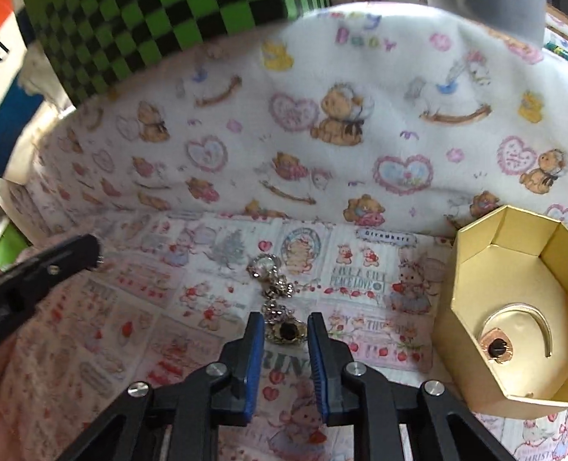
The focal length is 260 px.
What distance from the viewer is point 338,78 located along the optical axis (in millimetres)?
110

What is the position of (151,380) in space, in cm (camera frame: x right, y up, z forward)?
(-8.6, -9.5, 13.0)

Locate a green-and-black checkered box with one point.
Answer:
[151, 14]

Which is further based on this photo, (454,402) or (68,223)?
(68,223)

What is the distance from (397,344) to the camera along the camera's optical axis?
0.122 metres

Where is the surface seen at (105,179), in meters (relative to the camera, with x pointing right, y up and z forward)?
(-0.194, 0.061, 0.232)

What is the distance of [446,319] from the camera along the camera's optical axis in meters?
0.101

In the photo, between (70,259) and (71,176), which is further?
(71,176)

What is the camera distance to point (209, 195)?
0.685 ft

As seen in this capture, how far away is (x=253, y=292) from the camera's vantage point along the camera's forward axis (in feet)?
0.537

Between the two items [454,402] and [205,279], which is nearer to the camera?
[454,402]

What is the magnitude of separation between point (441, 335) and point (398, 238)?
0.253 ft

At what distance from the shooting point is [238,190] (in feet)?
0.645

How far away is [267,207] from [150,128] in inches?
4.39

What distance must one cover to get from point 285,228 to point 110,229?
209mm

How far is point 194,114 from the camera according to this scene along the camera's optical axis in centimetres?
15.0

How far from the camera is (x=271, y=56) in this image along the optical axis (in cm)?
10.9

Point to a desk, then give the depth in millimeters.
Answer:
(185, 339), 148 millimeters

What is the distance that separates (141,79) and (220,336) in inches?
6.96
